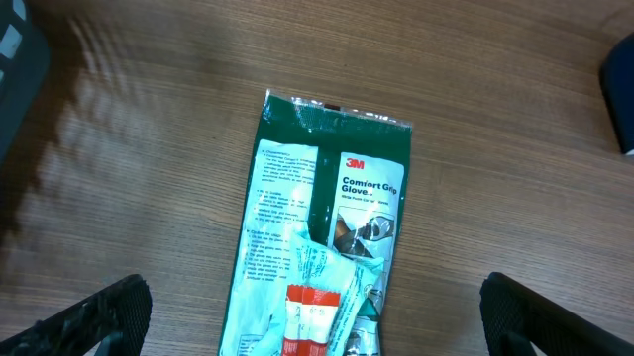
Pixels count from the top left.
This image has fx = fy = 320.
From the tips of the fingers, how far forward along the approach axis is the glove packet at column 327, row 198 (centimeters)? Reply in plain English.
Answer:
16.4 centimeters ahead.
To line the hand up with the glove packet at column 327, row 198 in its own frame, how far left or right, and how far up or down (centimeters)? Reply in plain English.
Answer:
It's 0.5 centimeters right and 6.0 centimeters down.
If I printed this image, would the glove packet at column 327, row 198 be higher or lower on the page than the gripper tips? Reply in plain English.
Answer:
In the image, the glove packet at column 327, row 198 appears higher than the gripper tips.
